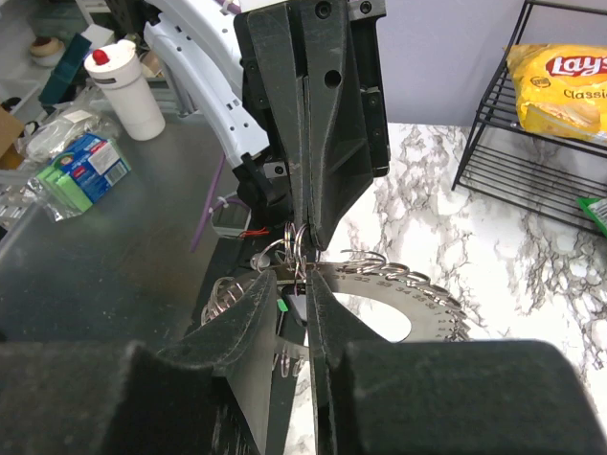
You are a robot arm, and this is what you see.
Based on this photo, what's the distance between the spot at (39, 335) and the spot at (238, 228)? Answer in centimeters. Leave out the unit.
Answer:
31.9
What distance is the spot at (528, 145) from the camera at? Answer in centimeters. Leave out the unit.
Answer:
65.1
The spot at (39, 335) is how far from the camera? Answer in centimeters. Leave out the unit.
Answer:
52.7
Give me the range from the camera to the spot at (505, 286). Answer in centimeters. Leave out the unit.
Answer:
50.7
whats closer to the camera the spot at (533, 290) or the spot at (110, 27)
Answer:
spot at (533, 290)
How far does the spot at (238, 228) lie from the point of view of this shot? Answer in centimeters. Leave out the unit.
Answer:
60.6
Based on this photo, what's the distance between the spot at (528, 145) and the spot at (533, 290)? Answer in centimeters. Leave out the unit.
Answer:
28.7
